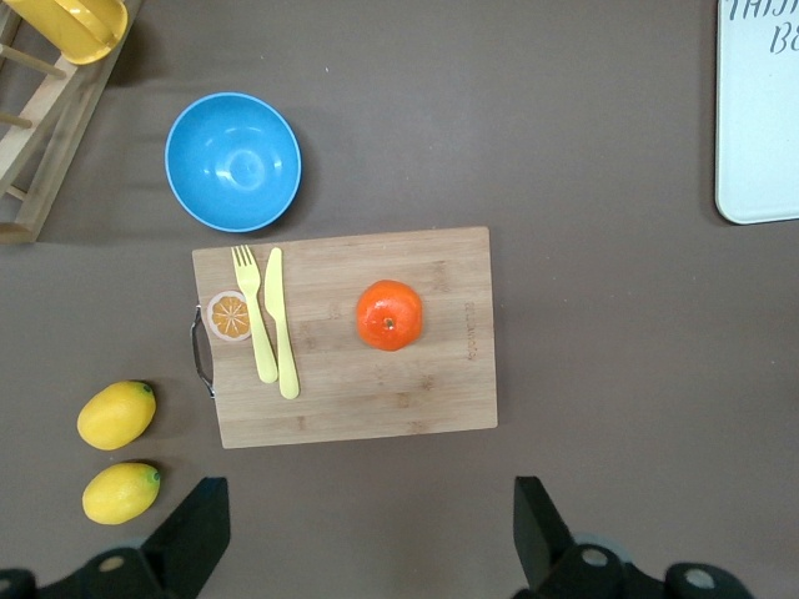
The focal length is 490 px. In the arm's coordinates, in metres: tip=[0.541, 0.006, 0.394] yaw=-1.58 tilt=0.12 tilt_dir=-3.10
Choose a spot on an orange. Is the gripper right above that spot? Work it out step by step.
Orange: pixel (390, 306)
Spot straight below the gripper: (391, 298)
Error right in the picture ~ -0.001 m
Error up in the picture ~ -0.007 m
Picture right, in the arm's axes = (cos(yaw), sin(yaw)) = (cos(-1.58), sin(-1.58)) = (-0.009, -1.000)
Picture up, in the arm's axes = (-sin(yaw), cos(yaw)) = (1.000, -0.009)
Move = error right * picture right + error up * picture up = -0.001 * (-0.009, -1.000) + (-0.007) * (1.000, -0.009) = (-0.007, 0.001) m
Target = tip + move = (0.541, 0.006) + (-0.007, 0.001) = (0.534, 0.007) m
Length of the move = sqrt((-0.007)**2 + 0.001**2) = 0.007 m
Lined up (within 0.02 m)? 0.007 < 0.02, so yes
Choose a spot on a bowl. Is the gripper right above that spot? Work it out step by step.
Bowl: pixel (231, 155)
Spot straight below the gripper: (391, 298)
Error right in the picture ~ -0.167 m
Error up in the picture ~ 0.146 m
Picture right, in the arm's axes = (cos(yaw), sin(yaw)) = (cos(-1.58), sin(-1.58)) = (-0.009, -1.000)
Picture up, in the arm's axes = (-sin(yaw), cos(yaw)) = (1.000, -0.009)
Move = error right * picture right + error up * picture up = -0.167 * (-0.009, -1.000) + 0.146 * (1.000, -0.009) = (0.148, 0.166) m
Target = tip + move = (0.541, 0.006) + (0.148, 0.166) = (0.689, 0.172) m
Length of the move = sqrt(0.148**2 + 0.166**2) = 0.222 m
Lined up (within 0.02 m)? 0.222 >= 0.02, so no
